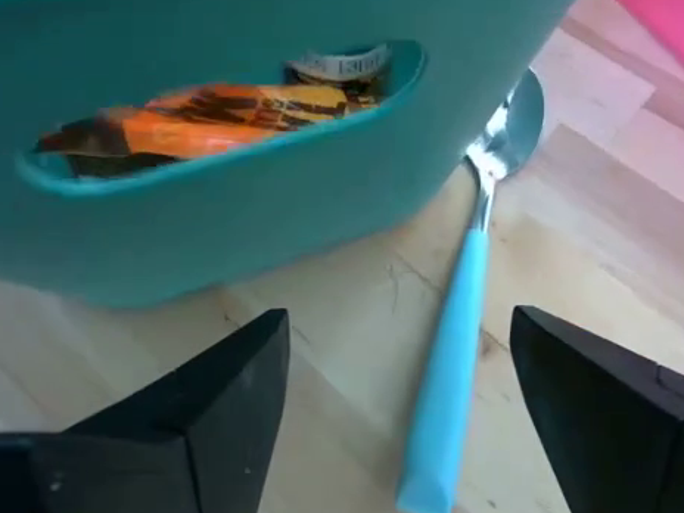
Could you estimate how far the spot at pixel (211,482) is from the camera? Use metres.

0.065

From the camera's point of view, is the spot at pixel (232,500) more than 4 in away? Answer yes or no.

No.

